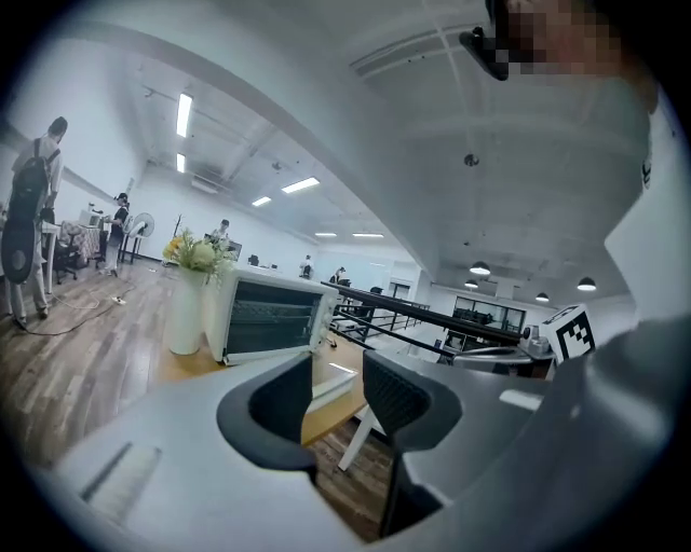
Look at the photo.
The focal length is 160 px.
1. Determine whether the surface at (263, 280) is positioned at a distance of less than 57 cm from the camera. Write 1 for yes and 0 for no.
1
2. Pick the farther one: the surface at (312, 330) or the oven at pixel (269, 316).
the surface at (312, 330)
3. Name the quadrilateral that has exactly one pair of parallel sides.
A trapezoid (trapezium in British English)
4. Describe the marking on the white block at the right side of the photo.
A black-and-white square fiducial pattern
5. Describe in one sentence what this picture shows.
A fisheye view past dark gripper jaws shows a bright, open room with a wood-look floor, a white toaster oven and a vase of flowers on a table, and several people working in the background.
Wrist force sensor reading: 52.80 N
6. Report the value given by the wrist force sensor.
52.80 N
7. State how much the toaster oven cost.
Can't tell from the photo
